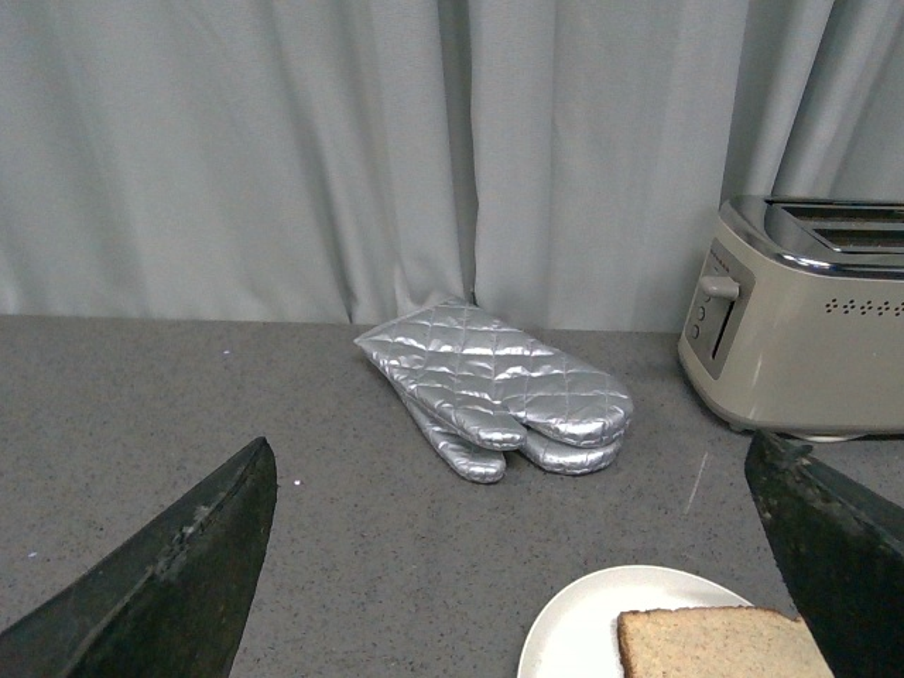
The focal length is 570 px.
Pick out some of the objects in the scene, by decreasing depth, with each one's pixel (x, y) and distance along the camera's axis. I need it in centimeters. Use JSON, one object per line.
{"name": "white curtain", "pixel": [548, 163], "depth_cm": 56.6}
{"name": "silver oven mitt", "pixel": [483, 382], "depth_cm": 55.0}
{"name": "beige toaster", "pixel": [794, 324], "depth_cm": 46.2}
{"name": "white plate", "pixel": [574, 636], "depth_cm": 36.2}

